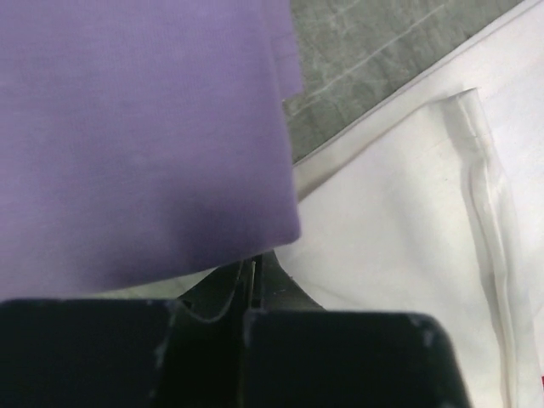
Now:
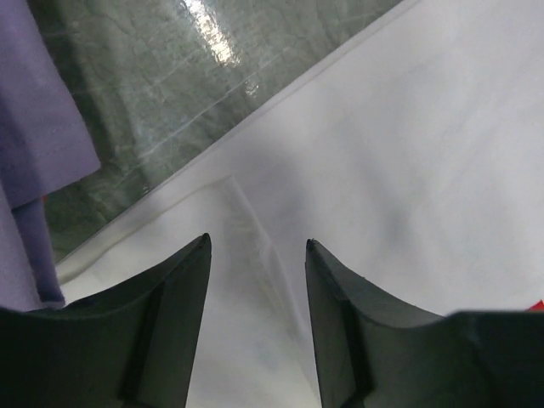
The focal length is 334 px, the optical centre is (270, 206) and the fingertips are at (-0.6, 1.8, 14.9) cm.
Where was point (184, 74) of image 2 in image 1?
[369, 4]
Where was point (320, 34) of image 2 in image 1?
out of view
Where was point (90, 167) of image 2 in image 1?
[297, 85]
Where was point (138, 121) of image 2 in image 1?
[316, 55]
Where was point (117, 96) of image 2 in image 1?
[299, 25]
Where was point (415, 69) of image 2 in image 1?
out of view
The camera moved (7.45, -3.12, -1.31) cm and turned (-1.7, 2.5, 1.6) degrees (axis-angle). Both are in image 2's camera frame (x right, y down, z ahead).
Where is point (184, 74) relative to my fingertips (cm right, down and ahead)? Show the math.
In image 1: (369, 4)
Lens distortion: small
With the camera's turn undone = (369, 4) rotated by (1.7, -2.5, -1.6) degrees = (349, -10)
Disparity in x = 349 - 184 = 165 px
Pixels from centre = 349 - 270 = 79 px
Depth = (focal length · move right - pixels from centre · move ahead) / disparity = (334 · 7.45 - 79 · (-1.31)) / 165 = (2488.3 - (-103.49)) / 165 = 2591.79 / 165 = 15.7 cm
Right of the camera = (x - centre x) · depth / focal length = (184 - 270) · 15.7 / 334 = -4.0 cm
Down from the camera = (y - centre y) · depth / focal length = (74 - 206) · 15.7 / 334 = -6.2 cm
From the fingertips = (right, down, depth) - fingertips = (-4.0, -6.2, 15.7) - (-0.6, 1.8, 14.9) = (-3.4, -8.0, 0.8) cm
Between the fingers? no
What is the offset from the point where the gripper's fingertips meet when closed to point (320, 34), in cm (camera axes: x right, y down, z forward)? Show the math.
In image 1: out of view, so can't triangulate
Estimated depth ≈ 15.7 cm
Right of the camera = (x - centre x) · depth / focal length = (320 - 270) · 15.7 / 334 = 2.4 cm
Down from the camera = (y - centre y) · depth / focal length = (34 - 206) · 15.7 / 334 = -8.1 cm
From the fingertips = (right, down, depth) - fingertips = (2.4, -8.1, 15.7) - (-0.6, 1.8, 14.9) = (3.0, -9.9, 0.8) cm
Between the fingers? no
